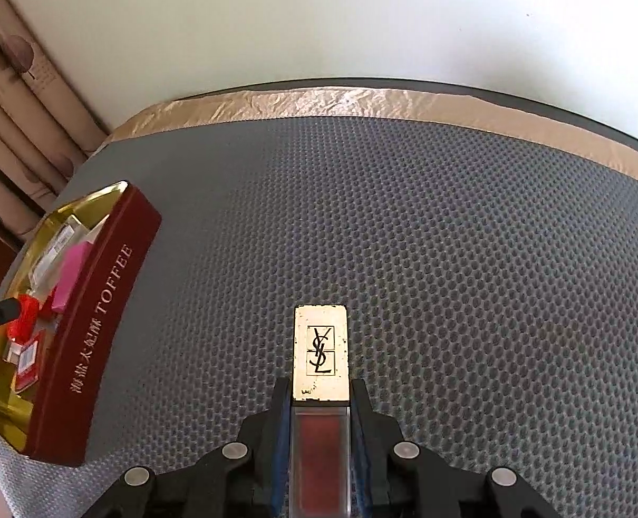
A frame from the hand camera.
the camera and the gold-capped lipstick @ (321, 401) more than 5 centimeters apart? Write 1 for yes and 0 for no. 1
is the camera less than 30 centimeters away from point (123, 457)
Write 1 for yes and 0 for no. 1
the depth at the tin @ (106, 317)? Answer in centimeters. 20.2 centimeters
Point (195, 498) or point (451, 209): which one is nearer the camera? point (195, 498)
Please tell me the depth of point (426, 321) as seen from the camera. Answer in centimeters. 15.9 centimeters
